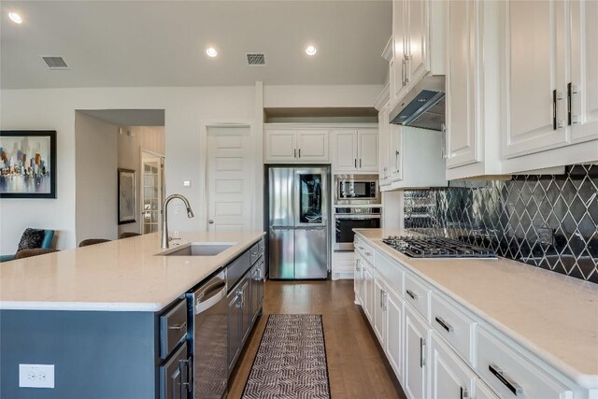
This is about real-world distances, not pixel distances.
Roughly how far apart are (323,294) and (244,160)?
94.2 inches

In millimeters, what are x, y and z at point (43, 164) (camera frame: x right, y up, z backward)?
(-3961, 536, -5199)

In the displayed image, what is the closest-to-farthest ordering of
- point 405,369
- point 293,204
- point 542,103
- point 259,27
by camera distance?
point 542,103, point 405,369, point 259,27, point 293,204

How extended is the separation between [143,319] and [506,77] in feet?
5.37

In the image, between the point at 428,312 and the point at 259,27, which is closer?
the point at 428,312

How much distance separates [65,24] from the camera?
416 centimetres

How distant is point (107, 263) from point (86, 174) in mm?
4666

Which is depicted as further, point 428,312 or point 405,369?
point 405,369

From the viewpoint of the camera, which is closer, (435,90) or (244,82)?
(435,90)

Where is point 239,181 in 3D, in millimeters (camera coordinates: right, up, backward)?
(-934, 279, -5277)

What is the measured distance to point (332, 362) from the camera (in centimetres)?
249

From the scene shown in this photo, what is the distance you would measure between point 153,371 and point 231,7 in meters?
3.99

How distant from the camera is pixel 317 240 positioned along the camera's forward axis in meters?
5.04

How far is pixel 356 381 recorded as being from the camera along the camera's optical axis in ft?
7.28

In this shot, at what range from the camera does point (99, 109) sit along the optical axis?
5.29m

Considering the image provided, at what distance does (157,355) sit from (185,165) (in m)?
4.45

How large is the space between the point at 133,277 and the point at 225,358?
29.9 inches

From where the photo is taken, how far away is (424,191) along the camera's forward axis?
333cm

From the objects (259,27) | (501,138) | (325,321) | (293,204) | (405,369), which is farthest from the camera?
(293,204)

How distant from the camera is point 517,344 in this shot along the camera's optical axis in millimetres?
833

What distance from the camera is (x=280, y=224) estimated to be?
5043 millimetres

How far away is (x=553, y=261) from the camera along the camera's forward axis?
1.50 meters

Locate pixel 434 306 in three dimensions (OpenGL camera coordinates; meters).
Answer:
(0.56, -0.44, -1.39)
